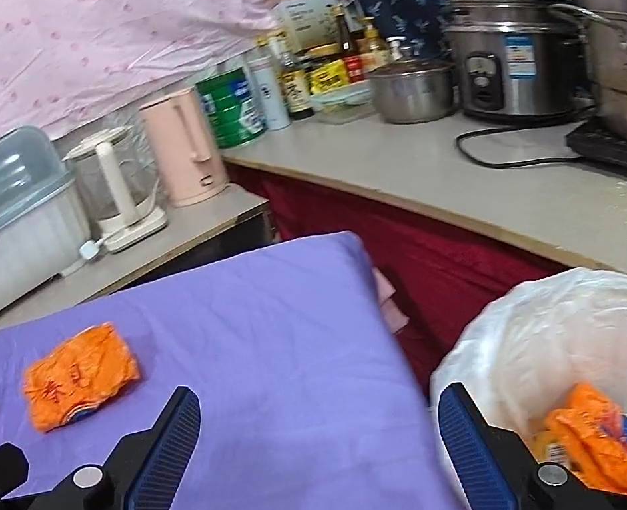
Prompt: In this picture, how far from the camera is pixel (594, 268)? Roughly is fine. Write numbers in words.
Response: thirty-two centimetres

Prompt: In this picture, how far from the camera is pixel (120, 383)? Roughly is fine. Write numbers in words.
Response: thirty-five centimetres

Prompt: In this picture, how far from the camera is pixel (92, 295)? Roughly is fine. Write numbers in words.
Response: sixty-three centimetres

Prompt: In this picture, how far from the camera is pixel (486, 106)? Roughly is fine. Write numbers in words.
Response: sixty-six centimetres

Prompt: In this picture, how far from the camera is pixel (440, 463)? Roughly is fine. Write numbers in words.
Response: twenty-four centimetres

